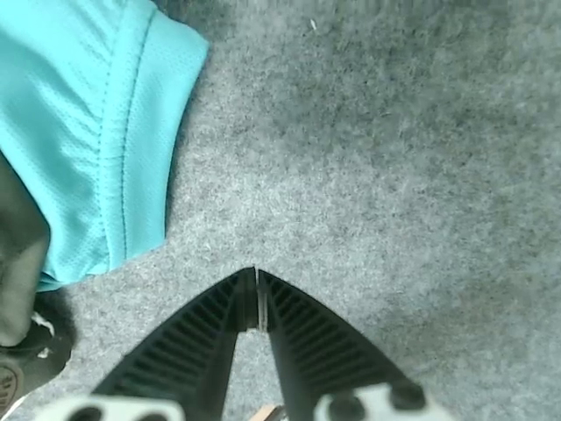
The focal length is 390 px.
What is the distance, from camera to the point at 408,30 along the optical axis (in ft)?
0.480

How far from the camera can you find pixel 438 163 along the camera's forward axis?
0.166 meters

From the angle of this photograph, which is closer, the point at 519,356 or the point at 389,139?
the point at 389,139

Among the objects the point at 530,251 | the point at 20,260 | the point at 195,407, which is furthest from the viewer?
the point at 530,251

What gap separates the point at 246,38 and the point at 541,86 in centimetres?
11.6

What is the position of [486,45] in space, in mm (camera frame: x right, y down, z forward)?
(78, -62, 149)

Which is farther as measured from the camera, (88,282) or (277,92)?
(88,282)

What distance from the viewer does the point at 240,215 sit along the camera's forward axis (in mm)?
174

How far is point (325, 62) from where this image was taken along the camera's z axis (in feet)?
0.492

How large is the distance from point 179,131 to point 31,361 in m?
0.119

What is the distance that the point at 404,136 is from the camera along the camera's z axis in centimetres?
16.2

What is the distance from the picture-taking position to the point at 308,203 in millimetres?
172

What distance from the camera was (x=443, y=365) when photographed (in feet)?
0.687

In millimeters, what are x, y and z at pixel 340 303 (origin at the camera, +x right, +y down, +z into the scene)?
(30, 45, 193)

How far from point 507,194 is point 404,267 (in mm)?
54

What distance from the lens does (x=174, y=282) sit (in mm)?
187

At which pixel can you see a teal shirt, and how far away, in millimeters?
(80,132), 124 millimeters

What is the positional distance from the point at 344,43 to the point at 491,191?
9.0 centimetres
